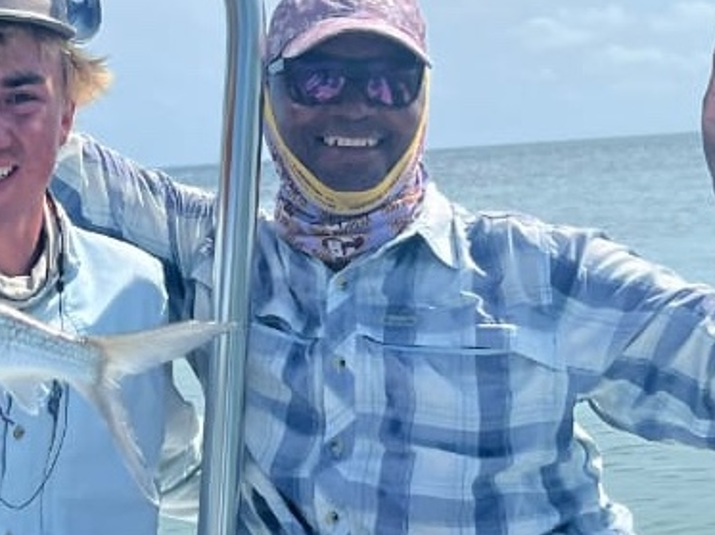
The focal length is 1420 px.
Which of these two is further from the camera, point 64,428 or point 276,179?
point 276,179

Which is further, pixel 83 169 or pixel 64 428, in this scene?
pixel 83 169

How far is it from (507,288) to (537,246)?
0.11m

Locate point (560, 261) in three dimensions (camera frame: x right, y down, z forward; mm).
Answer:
(396, -11, 2857)

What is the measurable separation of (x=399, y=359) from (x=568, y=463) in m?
0.39

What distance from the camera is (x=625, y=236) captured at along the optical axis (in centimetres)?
3318

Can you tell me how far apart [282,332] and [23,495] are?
2.00ft

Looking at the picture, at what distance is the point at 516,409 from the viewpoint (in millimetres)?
2756

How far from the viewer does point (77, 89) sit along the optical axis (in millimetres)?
2927

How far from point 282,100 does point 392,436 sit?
2.39 feet

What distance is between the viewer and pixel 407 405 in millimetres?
2716

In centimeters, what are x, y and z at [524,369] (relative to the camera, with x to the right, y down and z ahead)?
(32, 20, 278)

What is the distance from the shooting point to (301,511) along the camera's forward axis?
273cm

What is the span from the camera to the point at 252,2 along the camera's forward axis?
8.47ft

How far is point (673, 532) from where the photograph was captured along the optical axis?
27.9ft

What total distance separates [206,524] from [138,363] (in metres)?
0.46

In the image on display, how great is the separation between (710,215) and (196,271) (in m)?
36.2

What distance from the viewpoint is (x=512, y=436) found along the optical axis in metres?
2.74

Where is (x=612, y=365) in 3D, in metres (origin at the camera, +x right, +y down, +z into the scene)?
(0.49, 0.19, 2.84)

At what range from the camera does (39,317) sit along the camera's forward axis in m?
2.59
